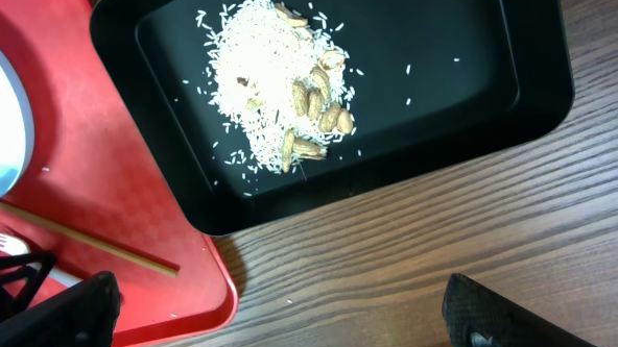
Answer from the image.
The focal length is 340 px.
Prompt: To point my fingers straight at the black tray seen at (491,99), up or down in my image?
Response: Up

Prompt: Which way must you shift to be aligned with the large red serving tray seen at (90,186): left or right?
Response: Left

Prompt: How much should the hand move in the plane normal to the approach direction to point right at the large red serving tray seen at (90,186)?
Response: Left by 181 mm / down by 79 mm

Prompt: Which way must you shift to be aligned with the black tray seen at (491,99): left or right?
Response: Right

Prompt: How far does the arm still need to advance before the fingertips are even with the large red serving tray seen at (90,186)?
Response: Approximately 208 mm

